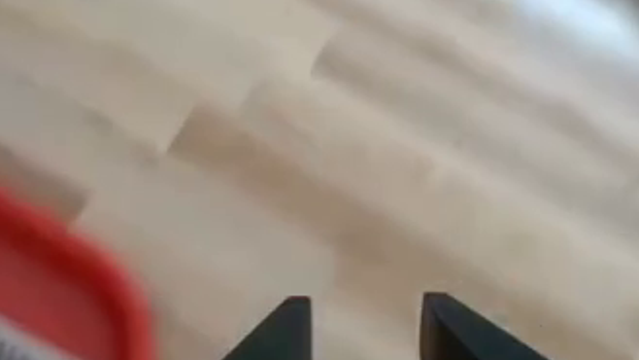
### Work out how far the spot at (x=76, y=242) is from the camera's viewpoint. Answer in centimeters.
31.3

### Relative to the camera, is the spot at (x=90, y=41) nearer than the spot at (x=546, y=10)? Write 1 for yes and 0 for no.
1

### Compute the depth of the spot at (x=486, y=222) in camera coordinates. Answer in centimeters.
37.3

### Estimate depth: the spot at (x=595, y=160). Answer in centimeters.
39.9

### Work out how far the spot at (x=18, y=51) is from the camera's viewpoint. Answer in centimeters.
37.0

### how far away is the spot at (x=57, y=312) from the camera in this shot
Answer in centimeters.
31.7

